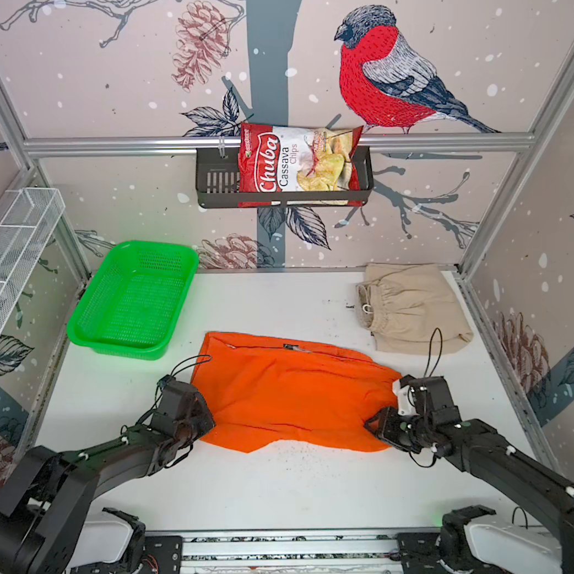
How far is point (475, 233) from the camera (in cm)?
116.9
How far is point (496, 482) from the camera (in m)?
0.561
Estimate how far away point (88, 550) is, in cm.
54.1
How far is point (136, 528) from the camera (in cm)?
65.3
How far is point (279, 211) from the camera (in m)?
1.132
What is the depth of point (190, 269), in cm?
111.2
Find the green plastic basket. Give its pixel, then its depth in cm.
(134, 306), 115.0 cm
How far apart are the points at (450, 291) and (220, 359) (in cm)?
68.4
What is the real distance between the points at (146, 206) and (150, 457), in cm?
72.4
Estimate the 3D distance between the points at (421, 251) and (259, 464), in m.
0.804
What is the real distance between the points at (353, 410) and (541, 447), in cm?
44.2
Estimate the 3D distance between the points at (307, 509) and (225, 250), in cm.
74.2
